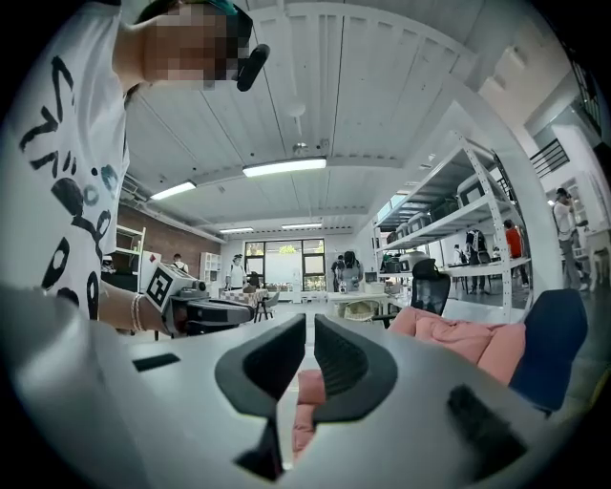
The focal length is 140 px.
Input: Work out how far the surface at <306, 147> is from the camera's viewpoint. Give it in feet. Format: JSON
Output: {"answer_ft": 5.1}
Input: Please tell me the depth of the surface at <198, 184> as seen from the camera. Give it in feet. Format: JSON
Output: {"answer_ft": 7.3}
Input: Which lies at a shorter distance from the camera: the surface at <261, 220> or the surface at <377, 145>? Format: JSON
Output: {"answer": "surface at <377, 145>"}
